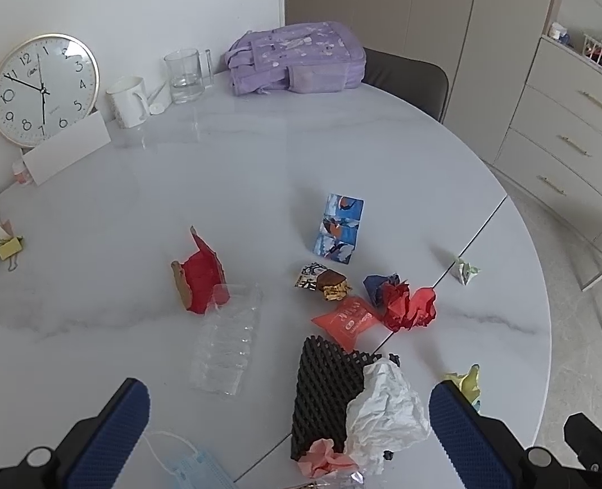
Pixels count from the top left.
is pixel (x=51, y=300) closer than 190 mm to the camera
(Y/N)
N

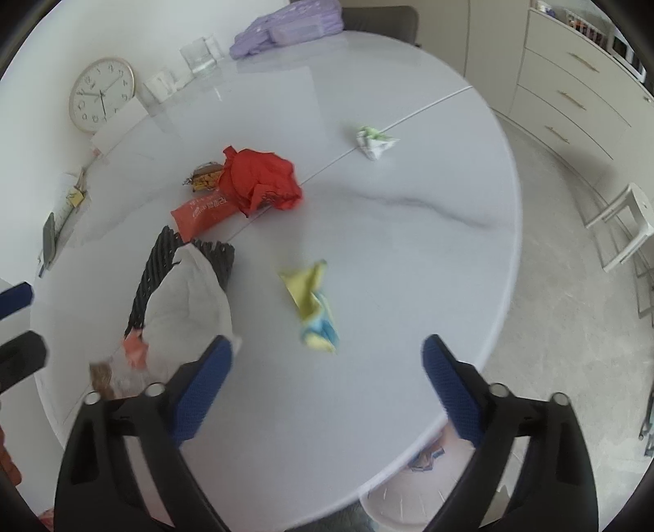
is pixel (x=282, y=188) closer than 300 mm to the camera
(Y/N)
Y

